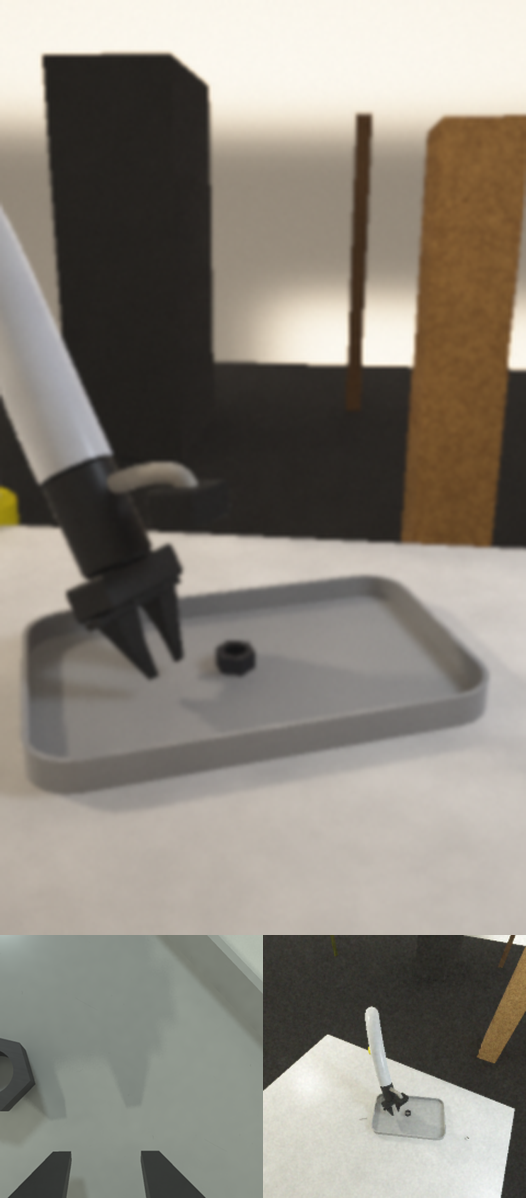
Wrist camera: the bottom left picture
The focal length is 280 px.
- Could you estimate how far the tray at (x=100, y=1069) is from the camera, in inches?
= 4.7
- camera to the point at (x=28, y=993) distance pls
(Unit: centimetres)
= 11.8
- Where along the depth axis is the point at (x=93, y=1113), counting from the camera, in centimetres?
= 11.6
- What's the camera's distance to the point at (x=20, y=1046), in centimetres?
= 10.1
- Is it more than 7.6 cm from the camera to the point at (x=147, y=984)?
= Yep
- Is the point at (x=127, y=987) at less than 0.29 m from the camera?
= Yep
